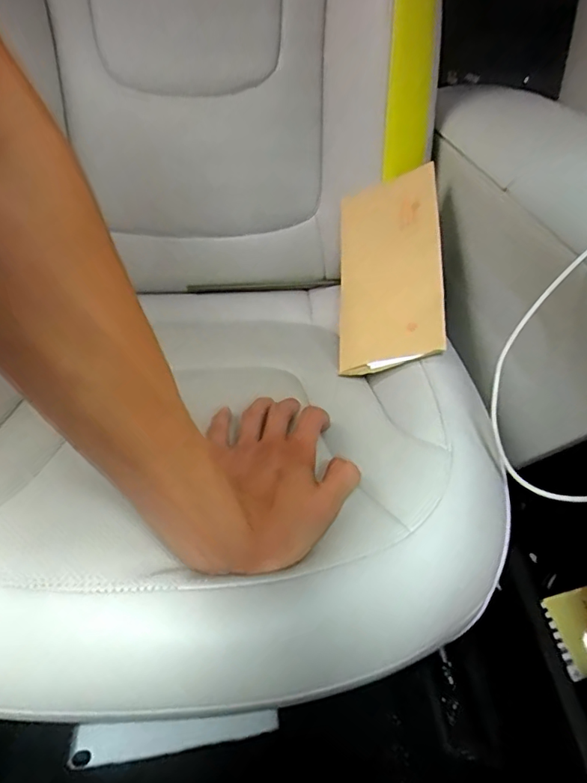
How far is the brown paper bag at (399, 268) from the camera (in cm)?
54.1
